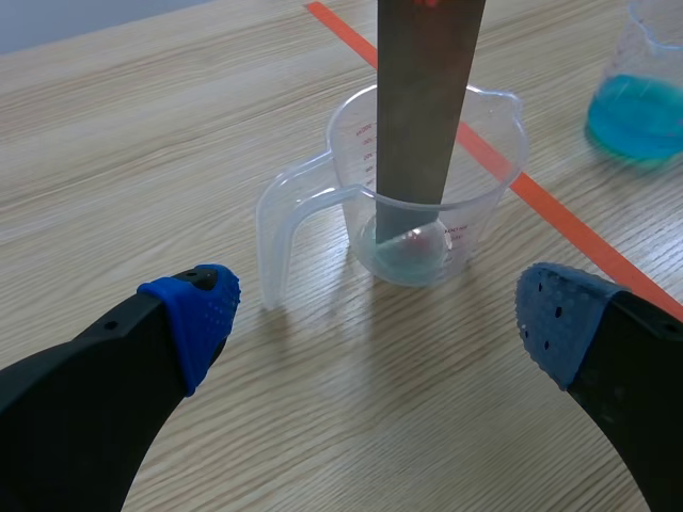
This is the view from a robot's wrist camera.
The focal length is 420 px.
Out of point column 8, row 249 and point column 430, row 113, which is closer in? point column 430, row 113
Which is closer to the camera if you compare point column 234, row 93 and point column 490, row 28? point column 234, row 93
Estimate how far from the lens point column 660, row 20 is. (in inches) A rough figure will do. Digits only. 11
